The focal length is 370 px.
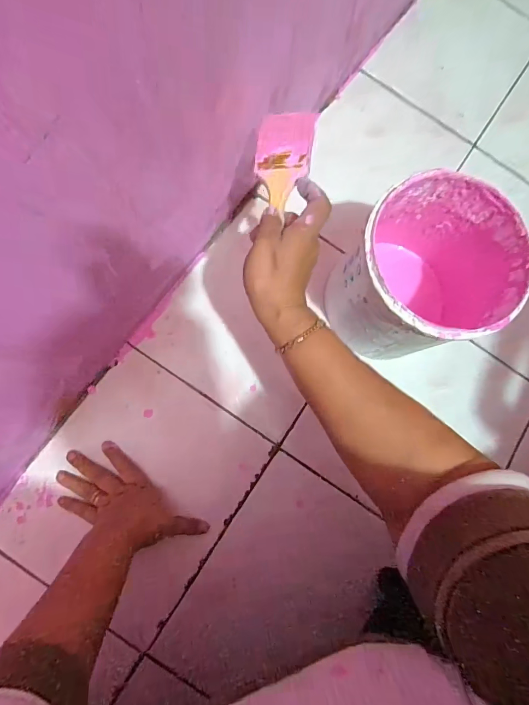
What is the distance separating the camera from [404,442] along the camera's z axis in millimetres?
288

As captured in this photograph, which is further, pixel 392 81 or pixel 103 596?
pixel 392 81

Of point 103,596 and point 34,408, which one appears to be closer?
point 103,596

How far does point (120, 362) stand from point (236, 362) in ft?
0.511

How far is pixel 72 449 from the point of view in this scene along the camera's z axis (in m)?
0.473

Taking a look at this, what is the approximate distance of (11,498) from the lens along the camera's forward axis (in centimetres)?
46.0

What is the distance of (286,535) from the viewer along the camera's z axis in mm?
465

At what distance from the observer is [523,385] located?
0.541m

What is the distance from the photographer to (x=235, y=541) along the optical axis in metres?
0.462

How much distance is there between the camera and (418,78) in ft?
2.066

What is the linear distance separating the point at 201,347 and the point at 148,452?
15.6cm

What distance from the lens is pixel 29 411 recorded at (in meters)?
0.440

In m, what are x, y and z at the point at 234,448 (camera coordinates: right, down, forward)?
(-0.041, 0.130, 0.497)

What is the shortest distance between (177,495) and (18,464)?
0.196 metres

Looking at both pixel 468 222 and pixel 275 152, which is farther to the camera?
pixel 468 222

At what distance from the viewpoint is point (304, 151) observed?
0.368m

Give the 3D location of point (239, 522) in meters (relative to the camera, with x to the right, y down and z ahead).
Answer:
(-0.032, 0.219, 0.473)

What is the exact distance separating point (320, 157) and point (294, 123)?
0.264 m

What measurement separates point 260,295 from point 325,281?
24.4 cm

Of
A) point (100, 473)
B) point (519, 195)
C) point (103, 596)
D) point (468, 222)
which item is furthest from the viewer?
point (519, 195)

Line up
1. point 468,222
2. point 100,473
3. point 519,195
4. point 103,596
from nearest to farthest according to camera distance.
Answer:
point 103,596
point 468,222
point 100,473
point 519,195

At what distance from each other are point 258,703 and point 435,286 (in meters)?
0.465

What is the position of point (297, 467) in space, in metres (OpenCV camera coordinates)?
(0.043, 0.154, 0.490)
